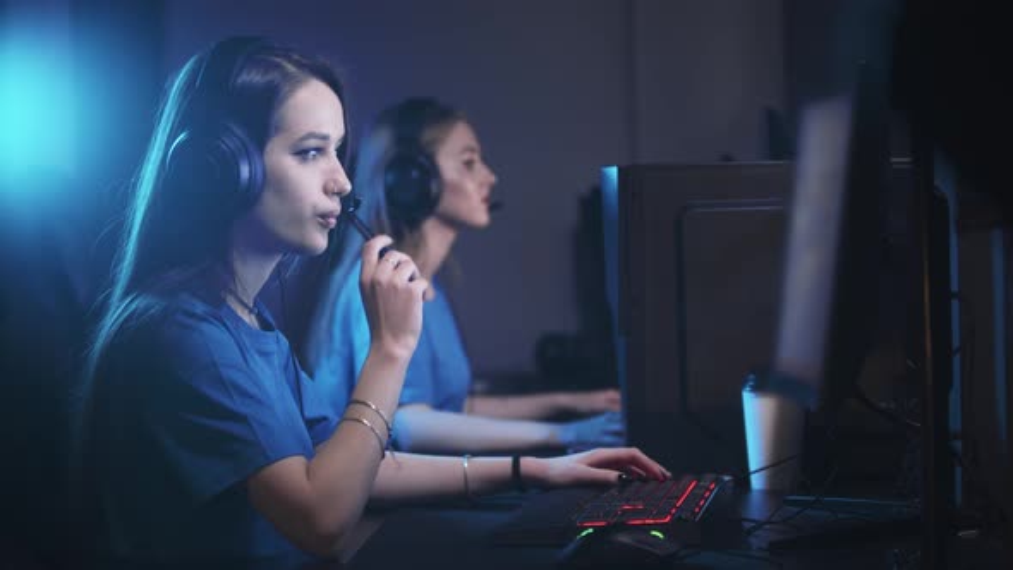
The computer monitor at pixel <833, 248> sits 4 feet from the camera.
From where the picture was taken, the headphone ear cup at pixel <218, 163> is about 5 feet away.
